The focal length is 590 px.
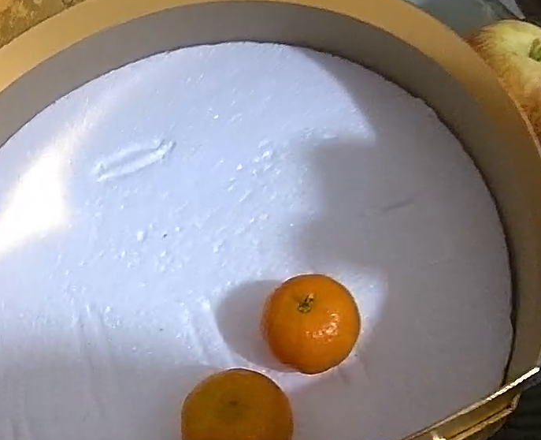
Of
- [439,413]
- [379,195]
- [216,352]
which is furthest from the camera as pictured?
[379,195]

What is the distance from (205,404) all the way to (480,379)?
0.13 meters

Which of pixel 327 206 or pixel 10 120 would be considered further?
pixel 10 120

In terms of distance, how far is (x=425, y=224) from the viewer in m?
0.31

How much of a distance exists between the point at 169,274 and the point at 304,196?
0.09 metres

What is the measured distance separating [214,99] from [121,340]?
0.554 feet

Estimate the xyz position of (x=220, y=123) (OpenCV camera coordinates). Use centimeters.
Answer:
(-3.0, -6.1, 36.6)

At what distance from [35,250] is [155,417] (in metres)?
0.14

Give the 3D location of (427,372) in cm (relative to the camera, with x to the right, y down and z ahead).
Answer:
(7.6, 6.9, 26.4)

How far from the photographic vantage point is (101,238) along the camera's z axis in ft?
1.09

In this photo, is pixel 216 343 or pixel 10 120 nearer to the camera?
pixel 216 343

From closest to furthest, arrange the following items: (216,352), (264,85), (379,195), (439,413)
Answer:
1. (439,413)
2. (216,352)
3. (379,195)
4. (264,85)

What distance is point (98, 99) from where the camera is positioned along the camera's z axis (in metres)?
0.40

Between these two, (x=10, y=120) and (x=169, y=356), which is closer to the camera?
(x=169, y=356)

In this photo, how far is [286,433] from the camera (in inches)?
9.12

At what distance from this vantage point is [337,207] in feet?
1.05

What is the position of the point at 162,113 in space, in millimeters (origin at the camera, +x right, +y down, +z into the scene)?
(-69, -71, 378)

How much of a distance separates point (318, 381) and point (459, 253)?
9.9 cm

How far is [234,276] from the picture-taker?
0.31m

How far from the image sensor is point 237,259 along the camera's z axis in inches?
12.24

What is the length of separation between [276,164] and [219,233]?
5.5 centimetres

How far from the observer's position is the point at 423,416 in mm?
253

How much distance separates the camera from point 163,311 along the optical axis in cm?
30.1
